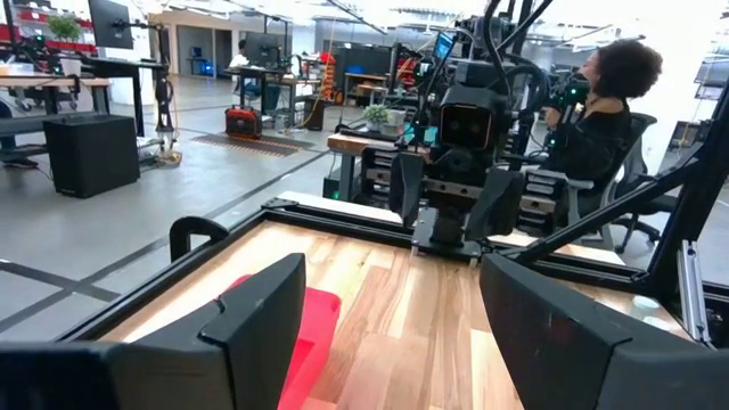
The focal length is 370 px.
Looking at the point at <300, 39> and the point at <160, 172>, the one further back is the point at <300, 39>.
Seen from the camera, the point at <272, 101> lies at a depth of 5.3m.
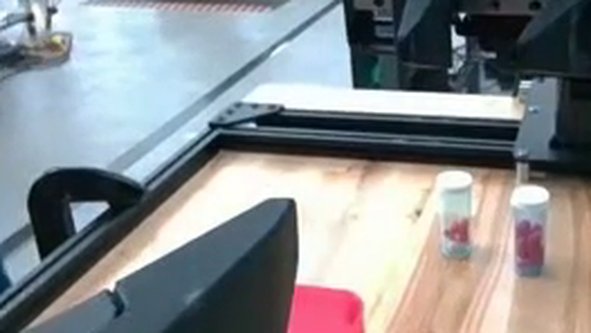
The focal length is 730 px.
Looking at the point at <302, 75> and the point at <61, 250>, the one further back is the point at <302, 75>.
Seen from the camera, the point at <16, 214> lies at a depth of 2.7m.
